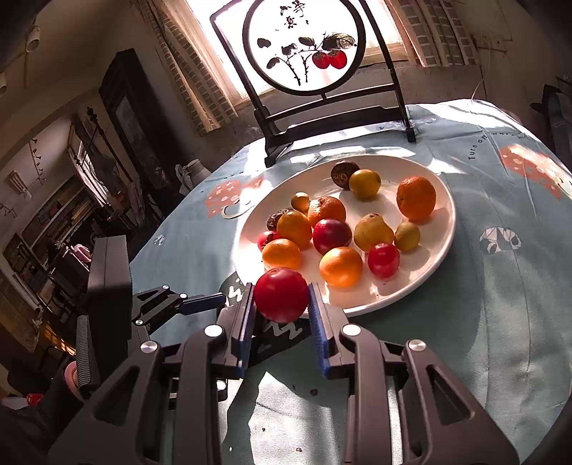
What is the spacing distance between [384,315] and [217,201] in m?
0.417

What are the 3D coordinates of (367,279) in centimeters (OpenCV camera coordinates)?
(7.6, 4.1, 18.6)

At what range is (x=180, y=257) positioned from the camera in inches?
14.64

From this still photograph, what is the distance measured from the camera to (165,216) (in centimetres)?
194.9

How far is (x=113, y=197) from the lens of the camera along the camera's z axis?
2414 millimetres

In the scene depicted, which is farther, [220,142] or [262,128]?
[220,142]

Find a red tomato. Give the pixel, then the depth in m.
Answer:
(282, 294), 0.109 m

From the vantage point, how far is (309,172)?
1.105ft

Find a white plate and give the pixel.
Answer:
(439, 250)

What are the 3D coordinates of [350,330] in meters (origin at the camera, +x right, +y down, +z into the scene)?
(0.026, 0.038, 0.078)

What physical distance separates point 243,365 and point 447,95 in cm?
117.4

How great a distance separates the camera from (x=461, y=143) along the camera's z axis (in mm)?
261

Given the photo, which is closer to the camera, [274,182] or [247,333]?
[247,333]

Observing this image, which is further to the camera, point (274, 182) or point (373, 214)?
point (274, 182)

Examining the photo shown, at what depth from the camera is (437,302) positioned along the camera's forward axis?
5.52 inches

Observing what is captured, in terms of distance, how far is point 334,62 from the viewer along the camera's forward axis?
35.0cm

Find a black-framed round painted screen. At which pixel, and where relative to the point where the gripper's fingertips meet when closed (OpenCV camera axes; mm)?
[304, 50], offset (44, -438, 229)

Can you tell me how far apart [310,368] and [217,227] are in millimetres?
306

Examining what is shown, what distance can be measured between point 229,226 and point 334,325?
0.320 metres

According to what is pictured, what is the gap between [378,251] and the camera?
0.170 metres

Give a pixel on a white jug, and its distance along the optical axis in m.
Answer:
(195, 171), 1.065 m
